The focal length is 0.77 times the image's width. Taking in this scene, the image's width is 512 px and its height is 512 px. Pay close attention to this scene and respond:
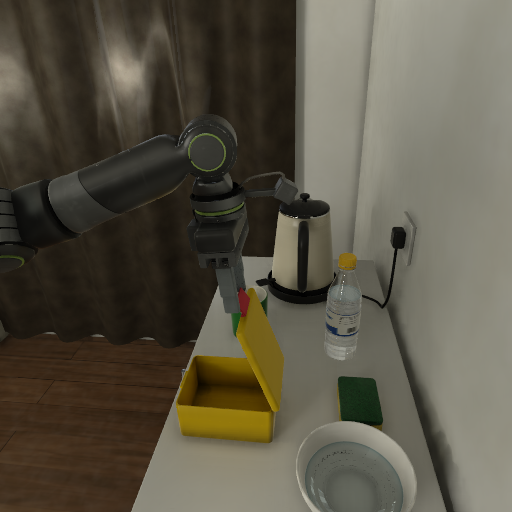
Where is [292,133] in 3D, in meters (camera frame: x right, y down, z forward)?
(0.135, -0.454, 1.484)

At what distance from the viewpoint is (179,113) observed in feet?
4.877

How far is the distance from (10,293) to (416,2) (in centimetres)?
202.1

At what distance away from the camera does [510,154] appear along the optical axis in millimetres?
414

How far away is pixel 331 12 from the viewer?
1.348m

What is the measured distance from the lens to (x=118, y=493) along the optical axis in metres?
1.381

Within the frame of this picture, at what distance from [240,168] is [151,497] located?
1.230 m

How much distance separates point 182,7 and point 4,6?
0.669 meters

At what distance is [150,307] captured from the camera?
1.930 metres

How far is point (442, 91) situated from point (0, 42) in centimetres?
155.3

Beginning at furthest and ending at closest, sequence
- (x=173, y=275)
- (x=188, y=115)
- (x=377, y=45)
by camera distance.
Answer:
(x=173, y=275) > (x=188, y=115) > (x=377, y=45)

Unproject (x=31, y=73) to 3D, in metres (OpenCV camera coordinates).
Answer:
(-0.848, -0.689, 1.511)

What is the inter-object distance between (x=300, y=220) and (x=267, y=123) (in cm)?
66.5

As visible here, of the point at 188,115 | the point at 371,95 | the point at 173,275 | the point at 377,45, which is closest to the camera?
the point at 377,45

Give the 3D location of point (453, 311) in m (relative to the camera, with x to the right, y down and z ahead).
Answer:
(0.276, 0.077, 0.559)

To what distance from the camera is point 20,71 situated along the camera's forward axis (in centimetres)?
150.9

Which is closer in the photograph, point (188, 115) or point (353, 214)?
point (188, 115)

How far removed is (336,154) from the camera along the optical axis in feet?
5.127

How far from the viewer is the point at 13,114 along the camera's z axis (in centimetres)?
154.7

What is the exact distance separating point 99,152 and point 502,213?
5.001 feet

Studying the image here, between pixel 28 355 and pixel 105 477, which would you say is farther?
pixel 28 355

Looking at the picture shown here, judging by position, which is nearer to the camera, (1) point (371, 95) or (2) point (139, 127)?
(1) point (371, 95)

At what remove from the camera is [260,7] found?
1.262 metres
